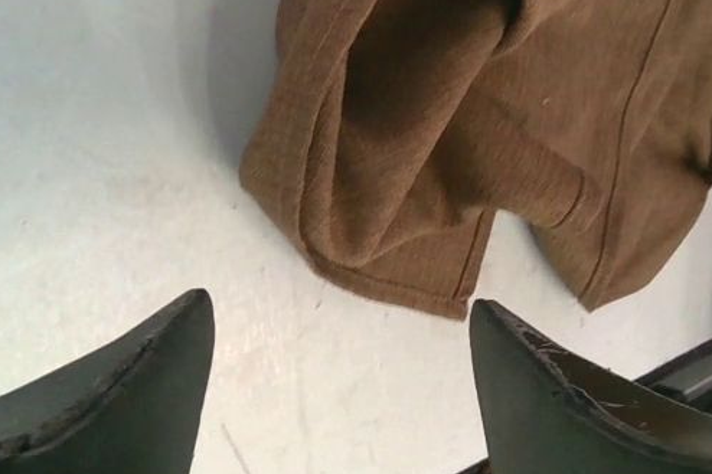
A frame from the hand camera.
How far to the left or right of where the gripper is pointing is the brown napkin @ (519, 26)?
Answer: right: 63 mm
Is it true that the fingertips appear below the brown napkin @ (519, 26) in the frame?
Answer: yes
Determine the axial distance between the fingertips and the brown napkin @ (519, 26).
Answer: approximately 115 mm
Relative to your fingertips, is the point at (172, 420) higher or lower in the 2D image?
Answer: lower
